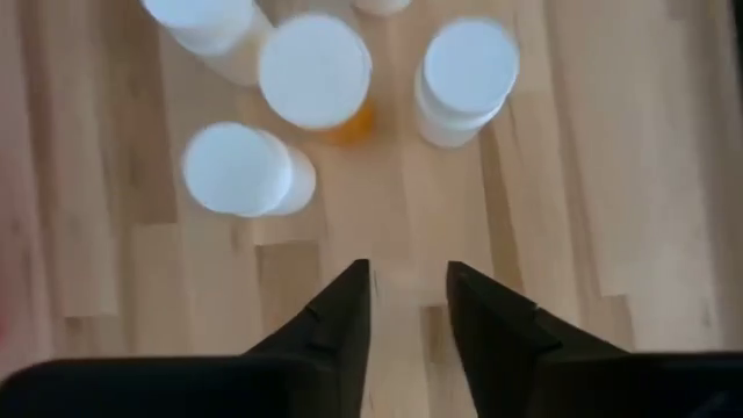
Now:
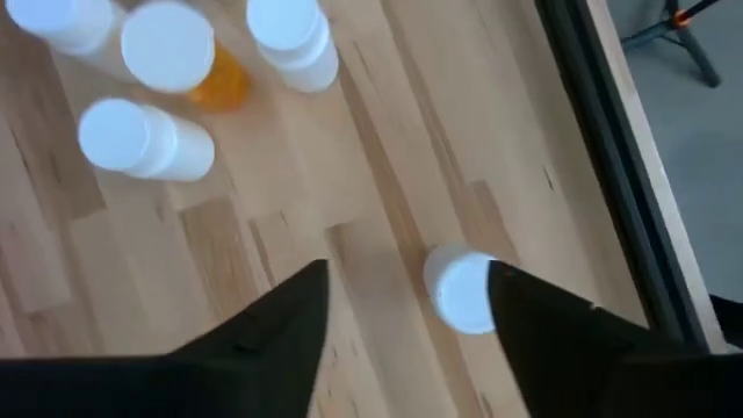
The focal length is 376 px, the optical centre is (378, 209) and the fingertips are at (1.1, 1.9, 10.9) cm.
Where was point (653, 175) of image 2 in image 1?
out of view
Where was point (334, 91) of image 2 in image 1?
[470, 149]
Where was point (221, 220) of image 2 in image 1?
[303, 265]
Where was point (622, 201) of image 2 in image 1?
out of view
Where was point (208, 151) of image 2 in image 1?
[309, 187]
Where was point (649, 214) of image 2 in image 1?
out of view
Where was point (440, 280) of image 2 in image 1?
out of view
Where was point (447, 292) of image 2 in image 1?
out of view
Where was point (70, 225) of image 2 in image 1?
[133, 231]
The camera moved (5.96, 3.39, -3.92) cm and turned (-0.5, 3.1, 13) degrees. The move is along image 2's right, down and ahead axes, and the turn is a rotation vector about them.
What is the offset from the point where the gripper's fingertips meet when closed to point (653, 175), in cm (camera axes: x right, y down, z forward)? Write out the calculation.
In image 1: out of view, so can't triangulate
Depth ≈ 23.3 cm
Right of the camera ≈ 17.2 cm
Down from the camera ≈ -2.1 cm
Offset = (right, down, depth) - fingertips = (17.2, -2.1, 23.3) - (1.1, 1.9, 10.9) = (16.1, -4.0, 12.4) cm
Between the fingers? no
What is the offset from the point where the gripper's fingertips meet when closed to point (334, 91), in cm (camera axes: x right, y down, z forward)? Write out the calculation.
In image 1: (470, 149)
Lens distortion: small
Corrected for the turn = (470, 149) rotated by (0.5, -3.1, -13) degrees = (433, 130)
Shift in x = 433 - 334 = 99 px
Pixels from centre = 433 - 378 = 55 px
Depth = (focal length · move right - pixels from centre · move ahead) / shift = (376 · 5.96 - 55 · (-3.92)) / 99 = (2240.96 - (-215.6)) / 99 = 2456.56 / 99 = 24.8 cm
Right of the camera = (x - centre x) · depth / focal length = (334 - 378) · 24.8 / 376 = -2.9 cm
Down from the camera = (y - centre y) · depth / focal length = (91 - 209) · 24.8 / 376 = -7.8 cm
Offset = (right, down, depth) - fingertips = (-2.9, -7.8, 24.8) - (1.1, 1.9, 10.9) = (-4.0, -9.7, 13.9) cm
Between the fingers? no
